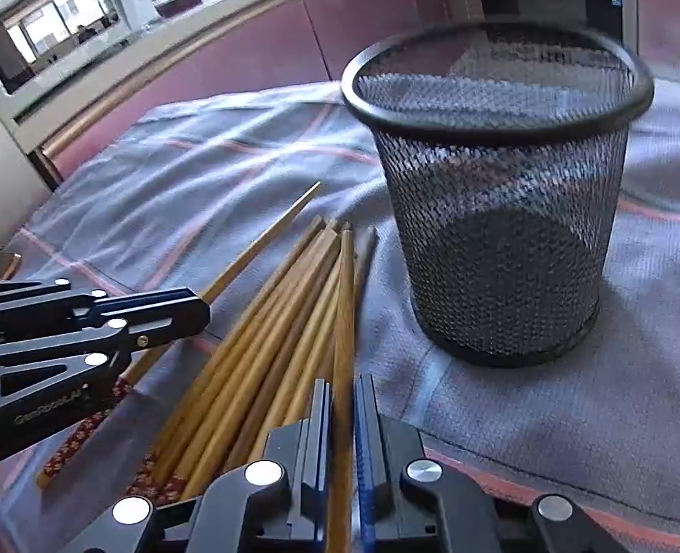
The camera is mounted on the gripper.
**The surface at [450, 154] to the surface at [456, 302], how far?**
About 2.3 in.

**Measure the surface at [82, 192] to the surface at [546, 240], straight line.**
About 16.3 in.

**Tell which is farther away: the surface at [450, 154] or the surface at [84, 266].**
The surface at [84, 266].

**Say whether the surface at [546, 240] is located less than 10 in from the camera that shot this. Yes or no?**
Yes.

**Camera distance of the surface at [156, 83]?**
About 25.0 in.

**The surface at [82, 192] or the surface at [456, 302], which one's closer?**
The surface at [456, 302].

**Tell me how far into the scene the surface at [549, 263] sits, measured from the camera.**
About 4.2 in.

**Measure how far the surface at [156, 83] and the surface at [549, 263] are from each other.**
About 28.8 in.

